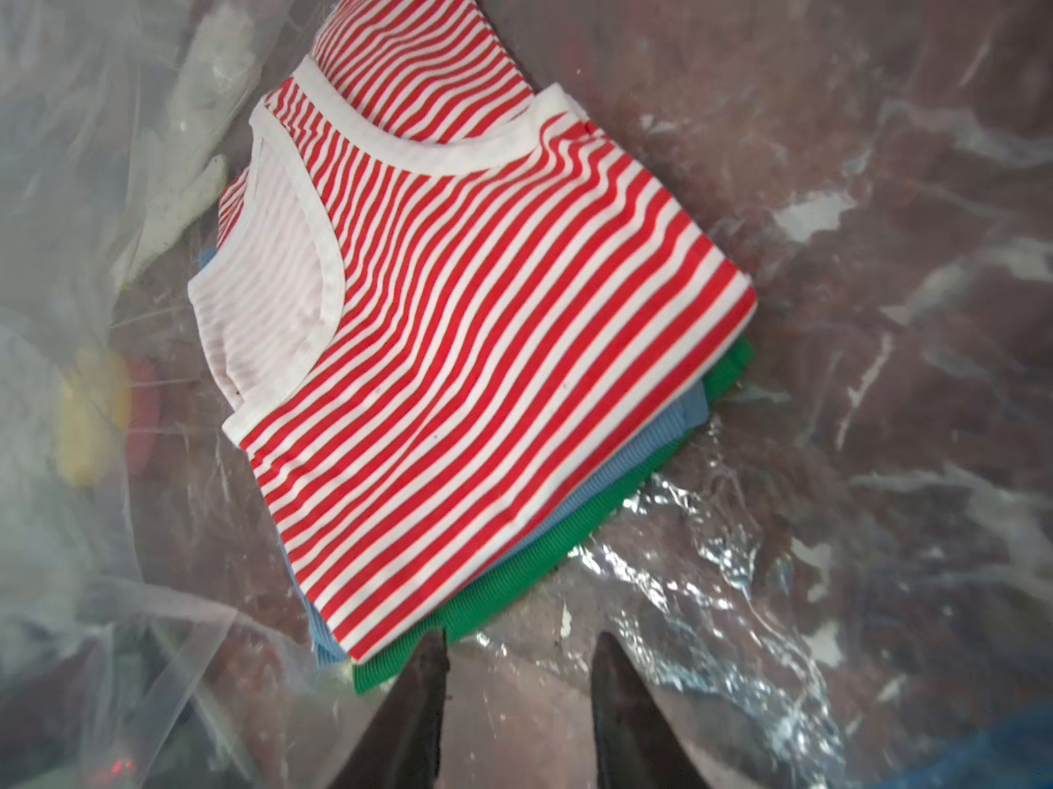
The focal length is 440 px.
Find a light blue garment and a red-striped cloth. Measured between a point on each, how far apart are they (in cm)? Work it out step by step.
Light blue garment: pixel (682, 415), depth: about 13.1 cm
Red-striped cloth: pixel (463, 297), depth: about 16.6 cm
Gap across the image: about 7.9 cm
Depth gap = 16.6 - 13.1 = 3.5 cm
Distance = sqrt(gap across the image^2 + depth gap^2) = sqrt(7.9^2 + 3.5^2) = 8.6 cm
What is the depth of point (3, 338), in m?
0.443
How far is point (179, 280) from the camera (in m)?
0.366
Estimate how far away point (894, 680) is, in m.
0.123
